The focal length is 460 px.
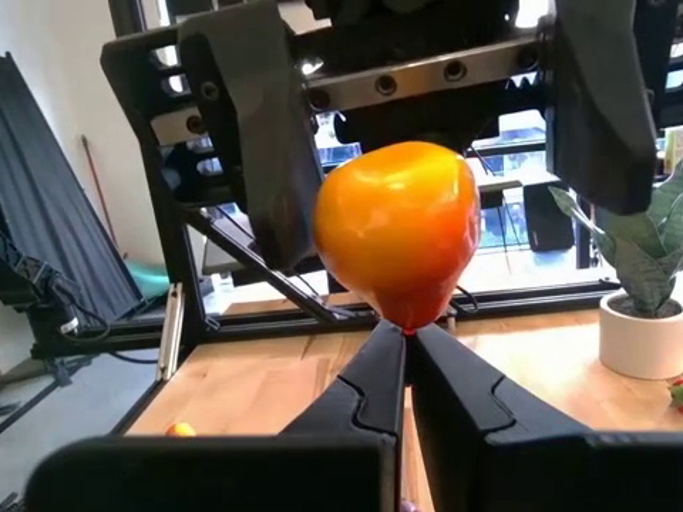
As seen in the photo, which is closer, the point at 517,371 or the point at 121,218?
the point at 517,371

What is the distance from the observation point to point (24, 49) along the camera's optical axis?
2.925 meters

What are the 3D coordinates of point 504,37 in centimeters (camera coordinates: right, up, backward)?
(4.7, 6.3, -12.9)

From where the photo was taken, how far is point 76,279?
2.755m

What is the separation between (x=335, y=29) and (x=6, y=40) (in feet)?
11.462

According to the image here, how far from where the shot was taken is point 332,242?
82 millimetres

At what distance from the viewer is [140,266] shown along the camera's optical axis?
11.589ft

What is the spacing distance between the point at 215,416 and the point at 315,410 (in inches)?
21.33

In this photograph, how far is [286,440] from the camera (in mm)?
35

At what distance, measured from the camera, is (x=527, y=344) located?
621 mm

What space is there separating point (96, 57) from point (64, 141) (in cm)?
61.3

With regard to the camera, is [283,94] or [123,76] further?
[123,76]

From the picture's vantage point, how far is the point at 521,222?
3.430 meters

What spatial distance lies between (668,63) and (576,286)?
715 millimetres

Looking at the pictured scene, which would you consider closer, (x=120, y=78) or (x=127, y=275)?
(x=120, y=78)

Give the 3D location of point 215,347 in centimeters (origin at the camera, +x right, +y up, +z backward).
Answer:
(-20.0, -14.6, -74.4)

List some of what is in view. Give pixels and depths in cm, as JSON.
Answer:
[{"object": "orange fruit", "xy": [399, 226], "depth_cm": 7.4}]

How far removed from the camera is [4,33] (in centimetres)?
276.6
